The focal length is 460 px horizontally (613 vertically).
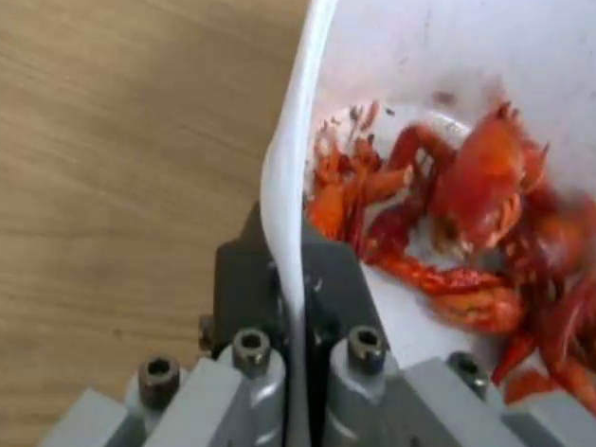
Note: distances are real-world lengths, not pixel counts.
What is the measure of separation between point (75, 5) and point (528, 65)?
0.216 m

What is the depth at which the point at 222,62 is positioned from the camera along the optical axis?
0.234 meters

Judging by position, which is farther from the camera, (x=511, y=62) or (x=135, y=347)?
(x=511, y=62)

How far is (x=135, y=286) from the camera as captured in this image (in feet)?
0.559

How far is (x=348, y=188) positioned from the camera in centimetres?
21.0

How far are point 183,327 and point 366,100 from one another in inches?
4.76

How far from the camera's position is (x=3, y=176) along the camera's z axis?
6.46 inches

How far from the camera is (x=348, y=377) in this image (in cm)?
9.4

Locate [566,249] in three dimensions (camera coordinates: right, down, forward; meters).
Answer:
(0.121, 0.009, 0.228)

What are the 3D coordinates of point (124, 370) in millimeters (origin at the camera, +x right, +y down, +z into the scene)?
(-62, 39, 157)

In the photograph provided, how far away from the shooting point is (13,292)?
0.150 m

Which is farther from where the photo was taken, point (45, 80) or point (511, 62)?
point (511, 62)

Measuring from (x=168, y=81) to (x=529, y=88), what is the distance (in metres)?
0.172

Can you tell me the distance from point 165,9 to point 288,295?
0.167m

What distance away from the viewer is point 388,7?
0.208 metres

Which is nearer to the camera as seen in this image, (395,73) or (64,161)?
(64,161)

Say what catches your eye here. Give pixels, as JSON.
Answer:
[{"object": "shells", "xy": [532, 254]}]

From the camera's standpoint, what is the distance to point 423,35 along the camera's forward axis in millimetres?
223
